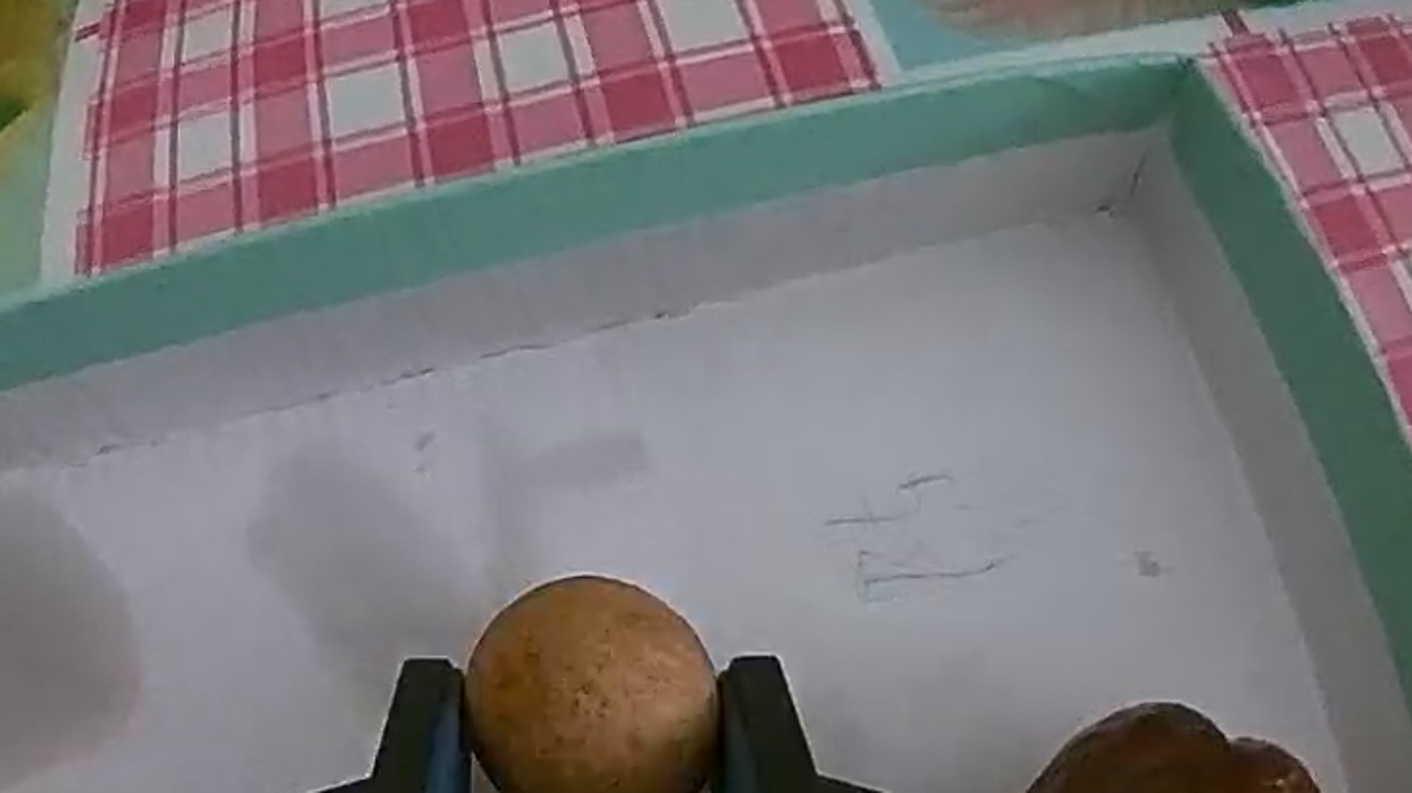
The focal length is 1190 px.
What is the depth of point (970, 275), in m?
0.148
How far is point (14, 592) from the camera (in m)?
0.148
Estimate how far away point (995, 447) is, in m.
0.139
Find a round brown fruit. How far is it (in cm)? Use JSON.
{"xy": [587, 681], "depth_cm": 11.2}
